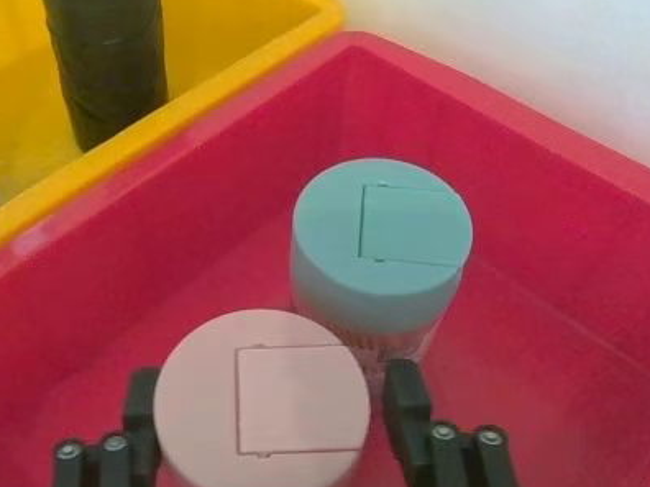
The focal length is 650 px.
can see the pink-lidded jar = Yes
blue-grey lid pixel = 381,225
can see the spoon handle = No
